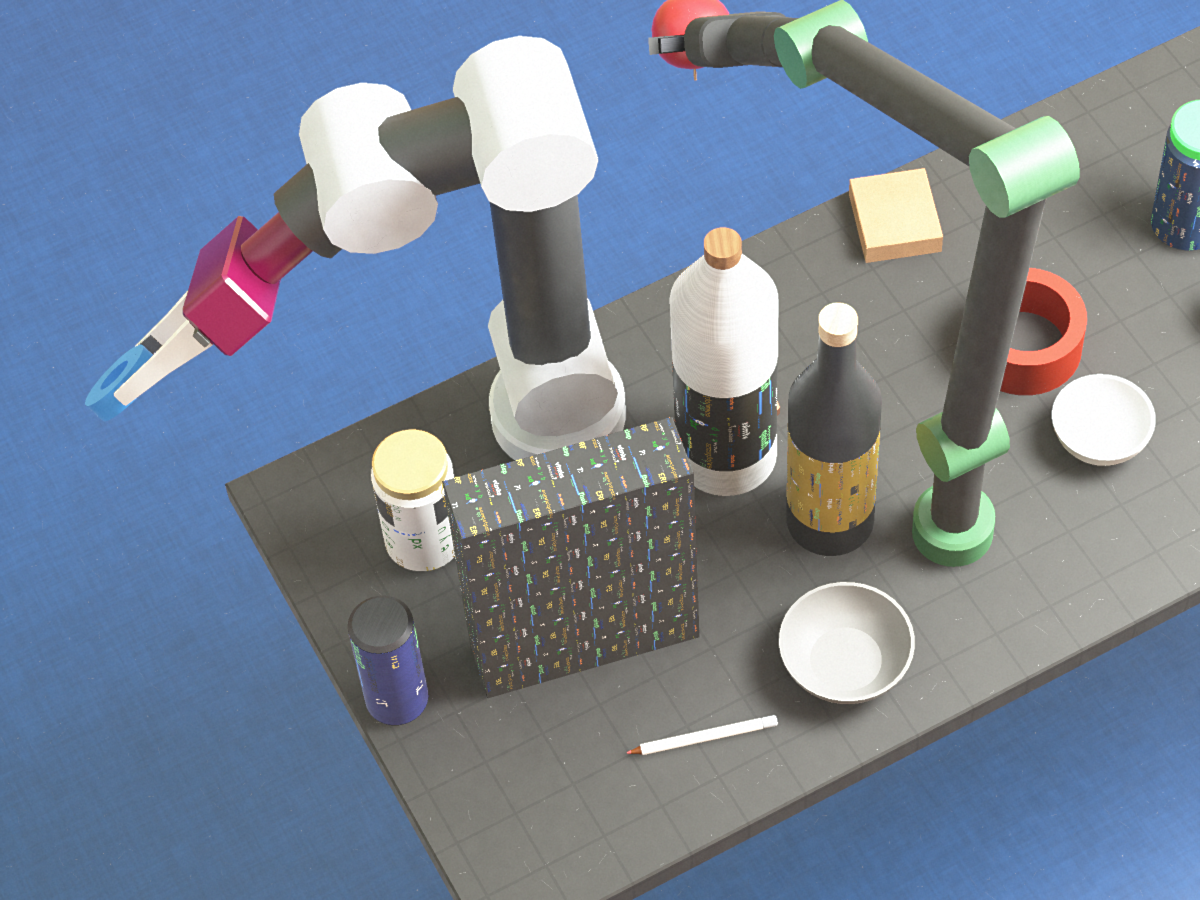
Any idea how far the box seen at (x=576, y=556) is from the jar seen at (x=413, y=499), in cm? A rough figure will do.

18

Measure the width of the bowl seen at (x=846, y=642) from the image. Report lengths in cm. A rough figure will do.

11

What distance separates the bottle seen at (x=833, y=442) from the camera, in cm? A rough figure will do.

237

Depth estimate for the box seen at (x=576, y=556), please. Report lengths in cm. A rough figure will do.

231

